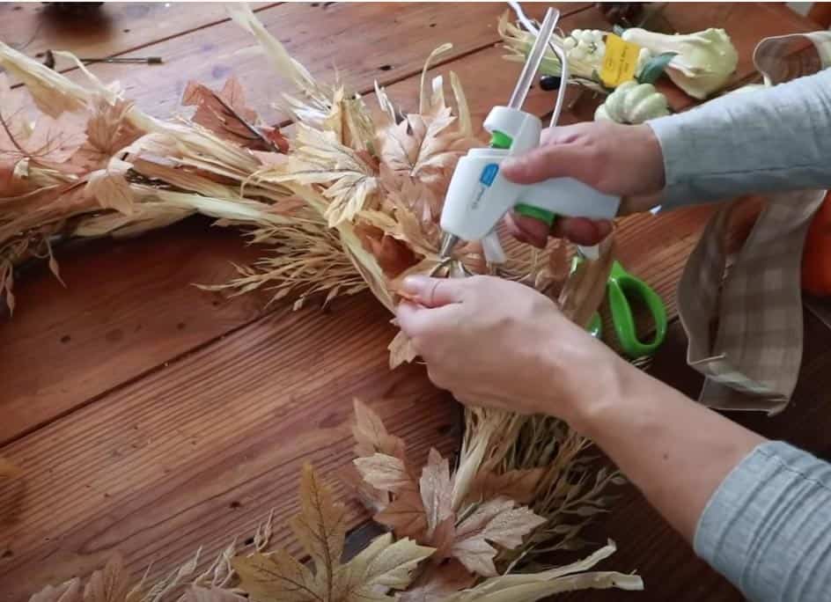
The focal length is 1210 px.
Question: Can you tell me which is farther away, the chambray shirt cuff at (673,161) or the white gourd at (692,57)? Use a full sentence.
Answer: Measured from the camera, the farther of the chambray shirt cuff at (673,161) and the white gourd at (692,57) is the white gourd.

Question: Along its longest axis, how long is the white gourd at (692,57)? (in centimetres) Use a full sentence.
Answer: The real-world length of the white gourd at (692,57) comes to approximately 10.9 cm.

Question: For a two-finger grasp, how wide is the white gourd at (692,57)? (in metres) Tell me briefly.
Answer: Measured across, the white gourd at (692,57) comes to 0.061 m.

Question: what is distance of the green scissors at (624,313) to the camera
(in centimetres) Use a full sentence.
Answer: Measured from the camera, the green scissors at (624,313) is 94.8 cm away.

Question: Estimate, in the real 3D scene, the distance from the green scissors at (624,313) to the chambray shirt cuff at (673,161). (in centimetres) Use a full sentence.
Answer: Measured in 3D, the distance from the green scissors at (624,313) to the chambray shirt cuff at (673,161) is 13.5 cm.

